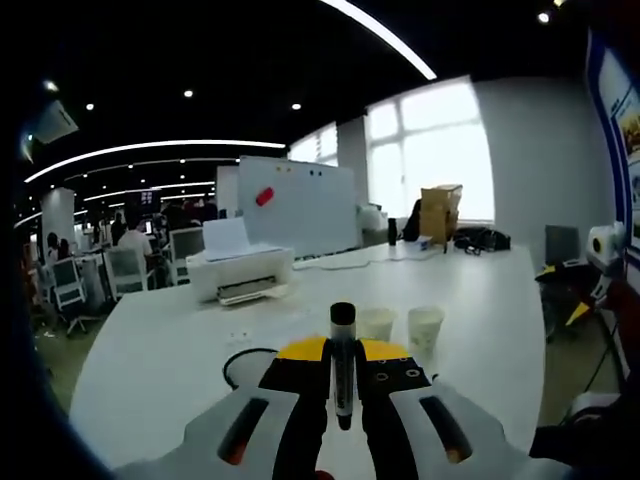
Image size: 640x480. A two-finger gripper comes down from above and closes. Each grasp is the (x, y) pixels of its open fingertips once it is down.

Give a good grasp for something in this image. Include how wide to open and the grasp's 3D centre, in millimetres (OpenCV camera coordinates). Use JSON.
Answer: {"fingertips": [[402, 327], [446, 330]], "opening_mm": 90, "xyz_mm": [168, 173, 362]}

